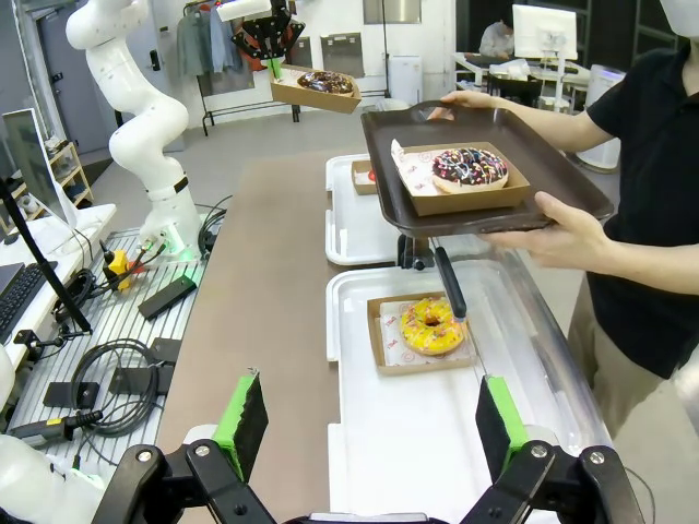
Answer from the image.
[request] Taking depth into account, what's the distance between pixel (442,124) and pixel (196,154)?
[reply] 3577 millimeters.
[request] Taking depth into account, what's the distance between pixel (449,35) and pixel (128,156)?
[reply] 4250 millimeters.
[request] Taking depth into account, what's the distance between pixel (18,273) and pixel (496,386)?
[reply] 1318 millimeters.
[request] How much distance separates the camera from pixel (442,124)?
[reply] 674 millimeters.
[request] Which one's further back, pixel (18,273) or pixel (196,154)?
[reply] Pixel (196,154).
